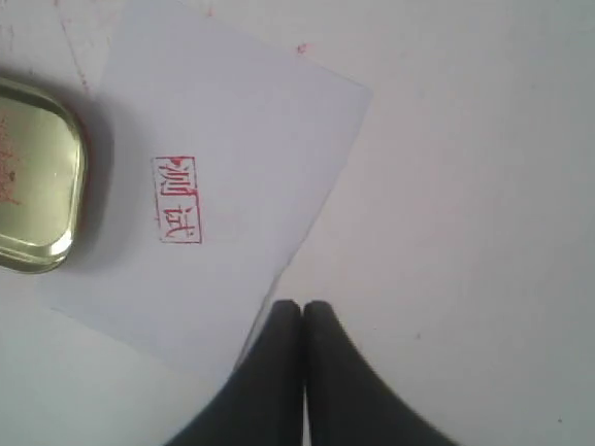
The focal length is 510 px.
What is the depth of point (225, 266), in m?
0.23
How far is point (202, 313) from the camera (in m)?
0.24
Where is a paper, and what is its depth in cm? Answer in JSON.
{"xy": [226, 185], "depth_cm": 22.2}
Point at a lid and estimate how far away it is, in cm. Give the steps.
Location: (20, 174)
Endpoints: (27, 84), (27, 271)
Size in the image = 271 − 84 = 187 px
Actual size ≈ 8.4 cm
Depth = focal length × actual size ÷ size in the image = 510 × 8.4 ÷ 187 = 22.9 cm
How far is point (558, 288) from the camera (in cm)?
21.0
